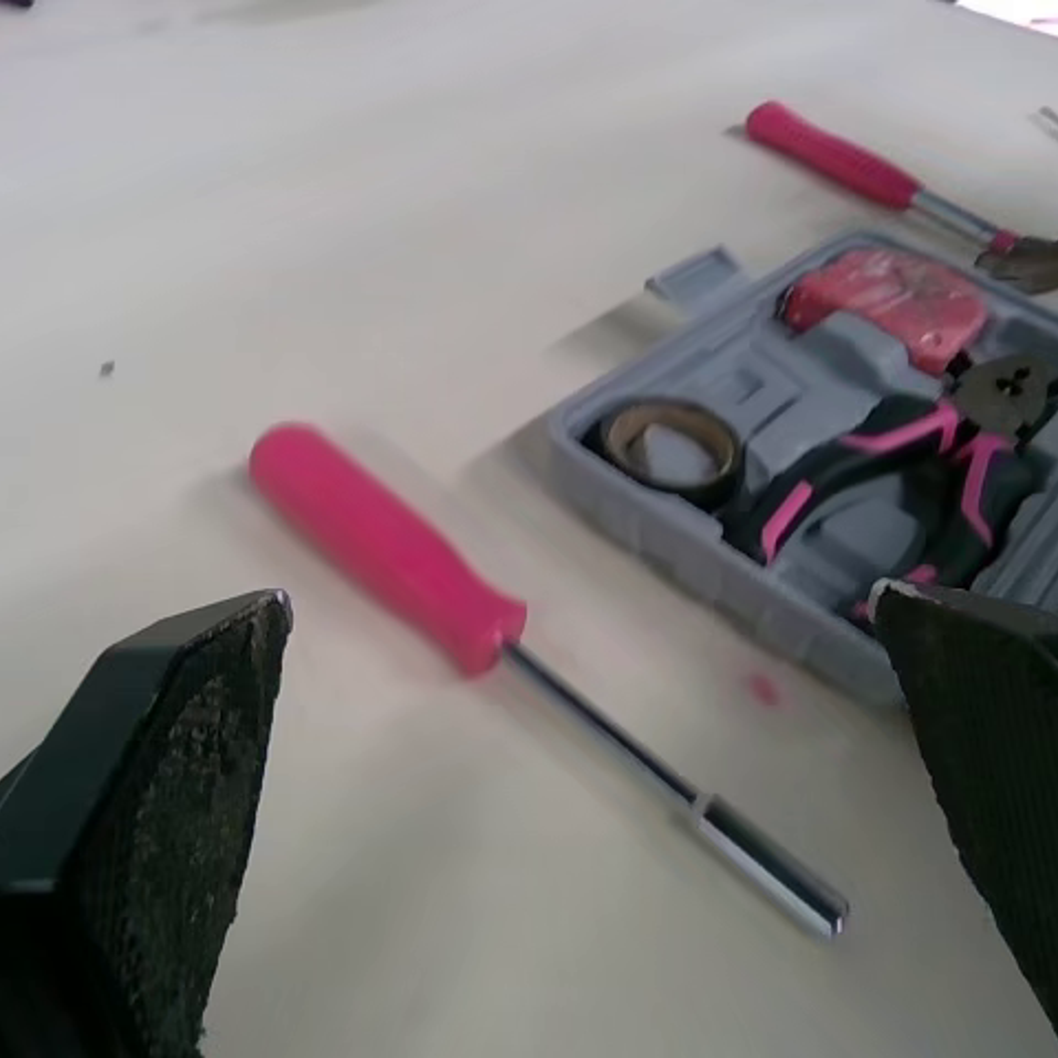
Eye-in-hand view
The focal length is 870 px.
Scanning this image left to right, as in English, would you reach the pliers at 995,406 after or before the centre?
A: before
B: after
Answer: B
Would a coin placed midway between the pliers at 995,406 and the black tape roll at 691,419 be on the right of the black tape roll at 691,419 in the photo?
A: no
B: yes
Answer: B
Seen from the camera, is the motion left or right when the hand shifts sideways from where the black tape roll at 691,419 is to where the red tool handle at 314,483 is?
A: right
B: left
Answer: B
Which way, right or left, should you tell someone standing in front of the camera and facing it to turn so the red tool handle at 314,483 is straight ahead?
A: left
B: right
Answer: B
